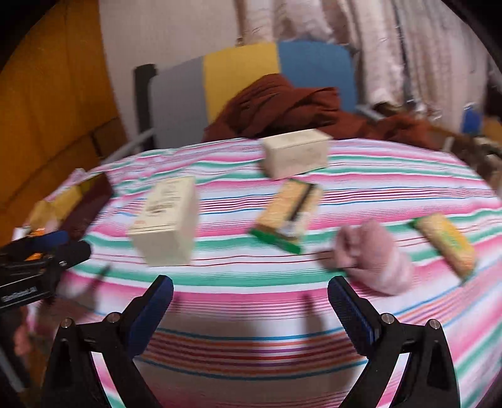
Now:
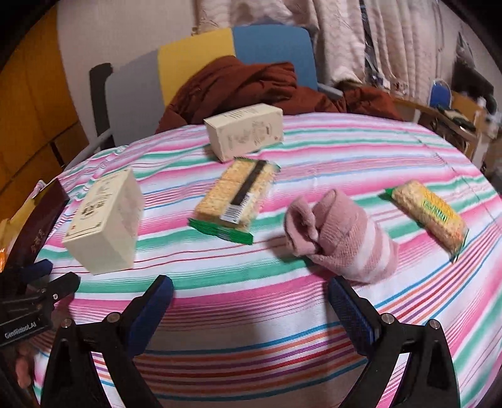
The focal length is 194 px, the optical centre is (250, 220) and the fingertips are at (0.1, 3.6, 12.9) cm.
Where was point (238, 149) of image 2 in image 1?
[290, 170]
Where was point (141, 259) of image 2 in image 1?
[201, 258]
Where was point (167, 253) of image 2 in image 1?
[227, 255]
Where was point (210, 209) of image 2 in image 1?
[269, 222]
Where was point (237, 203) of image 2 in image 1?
[290, 219]
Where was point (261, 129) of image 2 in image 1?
[311, 154]
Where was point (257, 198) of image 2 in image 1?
[307, 217]
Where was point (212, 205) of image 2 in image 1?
[271, 219]
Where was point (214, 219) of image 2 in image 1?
[272, 231]
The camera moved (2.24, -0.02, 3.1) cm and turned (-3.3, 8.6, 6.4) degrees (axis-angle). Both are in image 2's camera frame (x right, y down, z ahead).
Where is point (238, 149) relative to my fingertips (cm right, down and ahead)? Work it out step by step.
In image 1: (290, 170)
Lens distortion: too large to triangulate
Estimated depth ~ 23.6 cm
Right of the camera ~ -1.5 cm
Down from the camera ~ -9.0 cm
Offset = (right, down, depth) - fingertips = (-1.5, -9.0, 23.6) - (0.1, 3.6, 12.9) = (-1.6, -12.6, 10.7) cm
If I closed now, would that point be between the fingertips? no
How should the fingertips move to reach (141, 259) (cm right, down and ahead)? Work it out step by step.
In image 1: (201, 258)
Lens distortion: too large to triangulate
Estimated depth ~ 14.3 cm
Right of the camera ~ -9.2 cm
Down from the camera ~ 3.4 cm
Offset = (right, down, depth) - fingertips = (-9.2, 3.4, 14.3) - (0.1, 3.6, 12.9) = (-9.3, -0.2, 1.4) cm
If I closed now, would that point be between the fingertips? no
